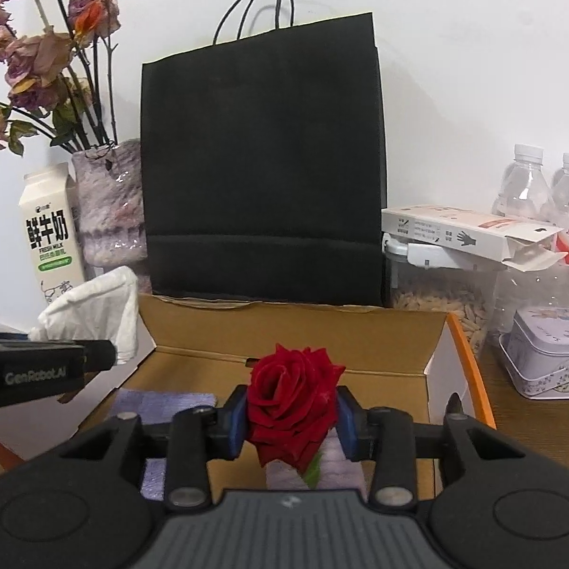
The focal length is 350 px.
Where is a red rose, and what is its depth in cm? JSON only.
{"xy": [292, 414], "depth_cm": 12.5}
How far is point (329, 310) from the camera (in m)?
0.309
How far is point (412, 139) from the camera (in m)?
0.341
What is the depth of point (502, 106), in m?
0.287
